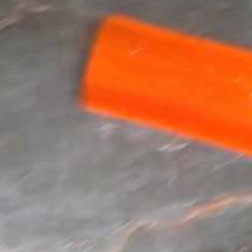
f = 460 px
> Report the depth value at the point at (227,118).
Roughly 15.8 cm.
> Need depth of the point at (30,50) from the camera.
Roughly 16.2 cm.
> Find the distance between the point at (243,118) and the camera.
Roughly 15.8 cm.
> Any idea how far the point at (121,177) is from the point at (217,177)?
Roughly 4.0 cm.
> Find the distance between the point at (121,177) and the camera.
Roughly 17.8 cm.
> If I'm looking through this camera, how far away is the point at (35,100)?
Roughly 16.5 cm.
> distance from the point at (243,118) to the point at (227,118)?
Roughly 0.5 cm.
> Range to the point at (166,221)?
Roughly 18.6 cm.
